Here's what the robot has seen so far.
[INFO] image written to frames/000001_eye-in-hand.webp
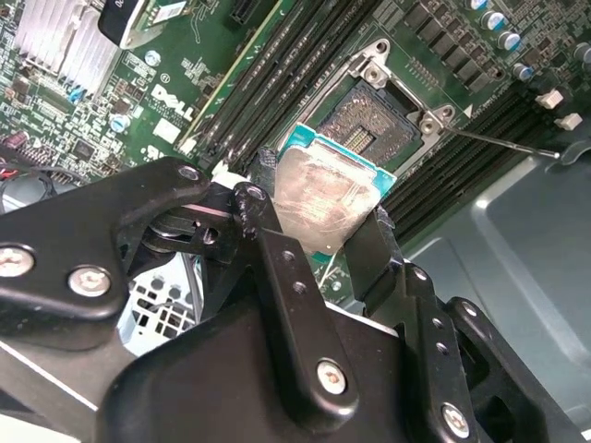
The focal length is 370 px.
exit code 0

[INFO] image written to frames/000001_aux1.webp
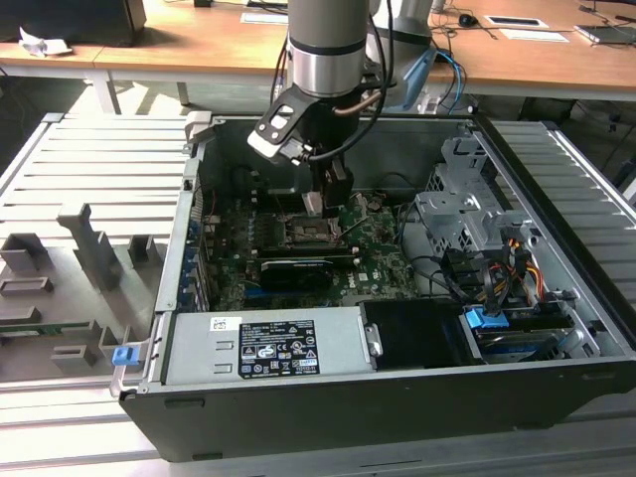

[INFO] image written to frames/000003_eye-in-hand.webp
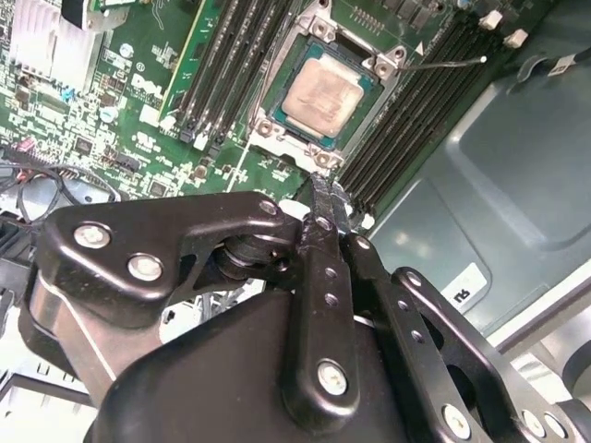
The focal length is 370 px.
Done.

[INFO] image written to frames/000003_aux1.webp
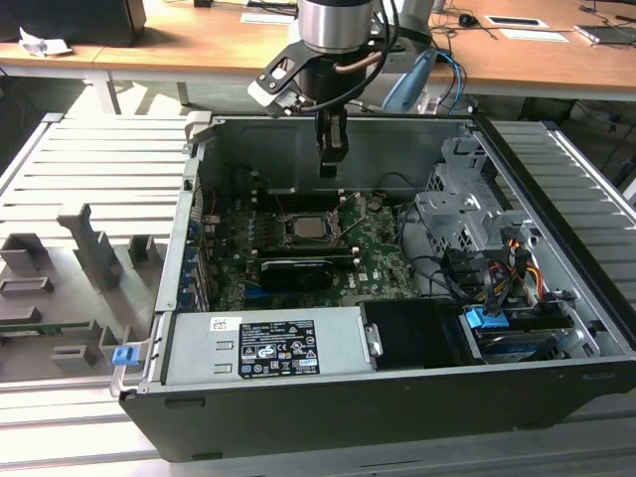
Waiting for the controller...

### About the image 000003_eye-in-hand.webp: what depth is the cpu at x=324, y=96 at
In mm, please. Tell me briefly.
Close to 234 mm.

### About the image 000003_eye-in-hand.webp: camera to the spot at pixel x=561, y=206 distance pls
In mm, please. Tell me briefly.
It's 163 mm away.

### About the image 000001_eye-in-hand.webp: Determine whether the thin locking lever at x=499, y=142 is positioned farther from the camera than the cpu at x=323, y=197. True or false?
true

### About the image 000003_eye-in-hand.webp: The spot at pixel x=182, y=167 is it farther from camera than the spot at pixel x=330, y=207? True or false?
true

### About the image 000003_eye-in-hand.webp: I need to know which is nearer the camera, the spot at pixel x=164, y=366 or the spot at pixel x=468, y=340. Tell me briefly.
Going with the spot at pixel x=164, y=366.

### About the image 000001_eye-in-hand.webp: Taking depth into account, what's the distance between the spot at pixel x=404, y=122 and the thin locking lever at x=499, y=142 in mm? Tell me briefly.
That's roughly 59 mm.

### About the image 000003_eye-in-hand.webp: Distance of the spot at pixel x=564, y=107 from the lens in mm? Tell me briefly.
185 mm from the camera.

